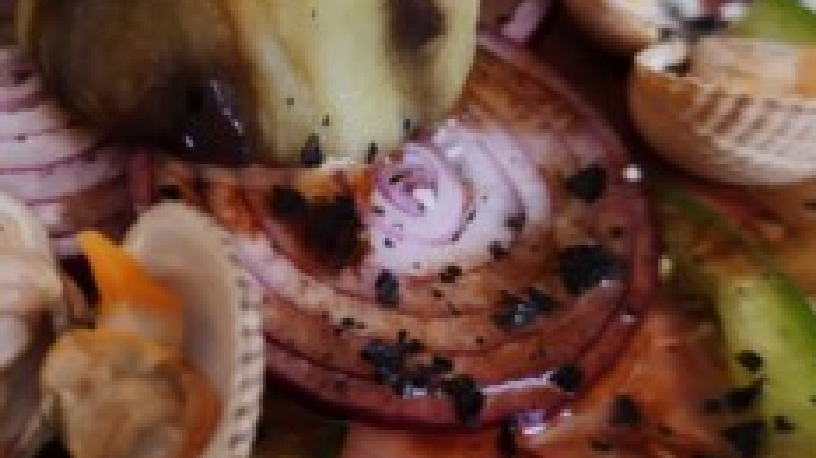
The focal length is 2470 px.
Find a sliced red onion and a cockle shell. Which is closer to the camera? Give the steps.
Sliced red onion: at (446, 256), depth: about 31.8 cm
Cockle shell: at (215, 358), depth: about 28.1 cm
Compare the depths: 28.1 < 31.8
Answer: cockle shell
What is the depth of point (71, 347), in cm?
28.0
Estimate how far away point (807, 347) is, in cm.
31.2
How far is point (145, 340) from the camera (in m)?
0.283
